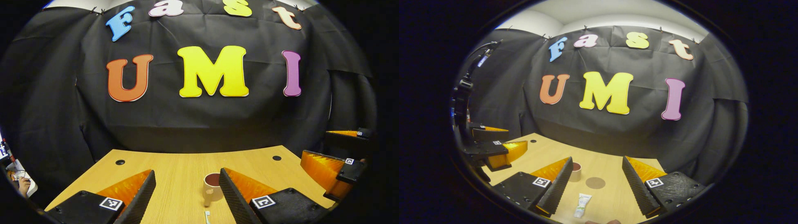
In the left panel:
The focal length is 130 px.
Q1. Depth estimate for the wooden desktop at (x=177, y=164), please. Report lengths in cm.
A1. Estimated at 62.2 cm.

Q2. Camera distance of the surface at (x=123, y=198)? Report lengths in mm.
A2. It's roughly 65 mm from the lens.

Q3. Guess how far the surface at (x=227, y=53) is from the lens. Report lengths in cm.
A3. 66.5 cm, roughly.

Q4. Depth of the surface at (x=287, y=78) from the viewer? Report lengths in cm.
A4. Maybe 66.2 cm.

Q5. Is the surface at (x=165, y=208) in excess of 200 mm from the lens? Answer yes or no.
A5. Yes.

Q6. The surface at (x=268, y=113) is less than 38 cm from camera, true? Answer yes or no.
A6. No.

